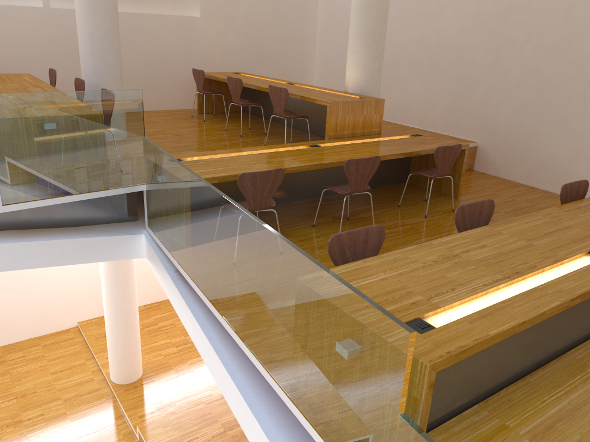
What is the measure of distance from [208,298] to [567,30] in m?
4.94

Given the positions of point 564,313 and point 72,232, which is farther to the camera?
point 72,232

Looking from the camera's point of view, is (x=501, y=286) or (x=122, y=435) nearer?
(x=501, y=286)

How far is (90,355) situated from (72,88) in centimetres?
385

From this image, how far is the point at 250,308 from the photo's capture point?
2694 millimetres

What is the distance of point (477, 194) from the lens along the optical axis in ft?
19.0

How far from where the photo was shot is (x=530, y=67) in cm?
598

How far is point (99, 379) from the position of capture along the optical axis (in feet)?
23.1

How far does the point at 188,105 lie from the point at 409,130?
348cm

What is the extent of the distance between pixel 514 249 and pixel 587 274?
37 cm

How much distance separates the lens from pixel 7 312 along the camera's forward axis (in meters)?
7.54

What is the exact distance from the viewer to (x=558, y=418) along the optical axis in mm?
1967

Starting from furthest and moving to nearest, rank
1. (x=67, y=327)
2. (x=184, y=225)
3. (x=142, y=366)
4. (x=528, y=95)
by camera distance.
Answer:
(x=67, y=327), (x=142, y=366), (x=528, y=95), (x=184, y=225)

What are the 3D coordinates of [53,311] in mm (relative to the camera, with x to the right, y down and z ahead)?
(-3754, 1409, 7936)

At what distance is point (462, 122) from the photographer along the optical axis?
6.87m

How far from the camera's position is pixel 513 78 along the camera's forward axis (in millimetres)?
6177

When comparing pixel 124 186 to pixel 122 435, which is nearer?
pixel 124 186

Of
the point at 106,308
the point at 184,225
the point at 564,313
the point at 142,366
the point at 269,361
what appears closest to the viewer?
the point at 564,313

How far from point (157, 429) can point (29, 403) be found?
189cm

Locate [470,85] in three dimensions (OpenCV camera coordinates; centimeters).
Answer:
(229, -177, 668)

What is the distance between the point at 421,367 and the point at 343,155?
3.03m

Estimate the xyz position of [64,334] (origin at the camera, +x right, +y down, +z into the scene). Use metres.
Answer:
(-3.60, 1.78, 8.00)

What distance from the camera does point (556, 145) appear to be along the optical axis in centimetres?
588
